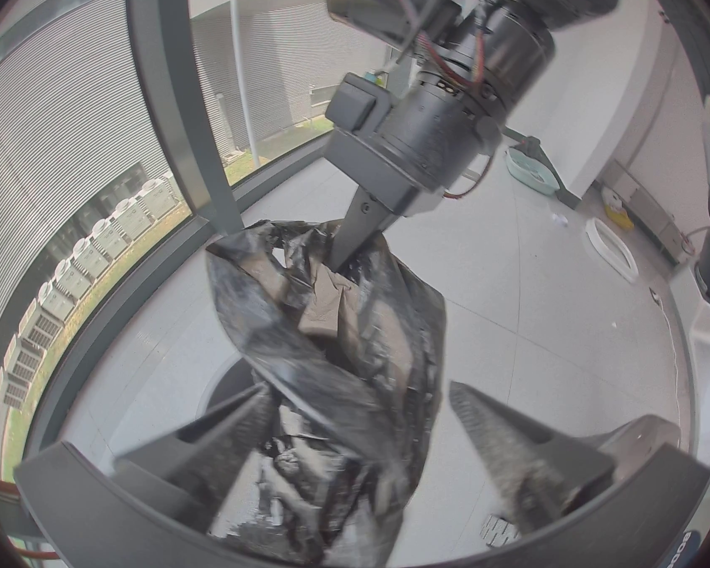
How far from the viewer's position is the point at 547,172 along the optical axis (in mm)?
1117

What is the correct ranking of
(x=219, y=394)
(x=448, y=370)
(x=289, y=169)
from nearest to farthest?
(x=219, y=394) → (x=448, y=370) → (x=289, y=169)

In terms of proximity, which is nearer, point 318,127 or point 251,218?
point 251,218

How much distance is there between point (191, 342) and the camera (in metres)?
0.428

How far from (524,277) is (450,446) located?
0.589 m

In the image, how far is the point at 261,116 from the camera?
2.037 feet

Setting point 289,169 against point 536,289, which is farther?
point 289,169

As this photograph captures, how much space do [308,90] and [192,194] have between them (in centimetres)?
66.3

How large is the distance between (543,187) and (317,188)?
4.384 ft

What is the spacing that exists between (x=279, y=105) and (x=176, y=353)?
888 millimetres

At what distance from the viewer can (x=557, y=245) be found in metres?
0.763

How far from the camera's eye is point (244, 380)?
0.209 metres

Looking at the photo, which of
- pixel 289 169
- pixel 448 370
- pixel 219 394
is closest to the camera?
pixel 219 394

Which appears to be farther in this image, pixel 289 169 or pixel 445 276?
pixel 289 169

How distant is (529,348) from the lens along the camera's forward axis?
49.1 centimetres

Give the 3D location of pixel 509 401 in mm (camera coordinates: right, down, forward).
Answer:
(367, 284, 415)

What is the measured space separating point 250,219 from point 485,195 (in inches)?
39.52

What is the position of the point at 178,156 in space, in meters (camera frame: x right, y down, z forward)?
(-0.433, -0.306, 0.390)

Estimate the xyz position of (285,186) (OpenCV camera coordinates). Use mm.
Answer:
(-263, -368, 761)

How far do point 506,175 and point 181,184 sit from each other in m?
1.568

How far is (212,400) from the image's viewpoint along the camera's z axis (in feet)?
0.585

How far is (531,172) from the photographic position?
1.190 metres

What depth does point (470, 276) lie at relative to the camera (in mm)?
605
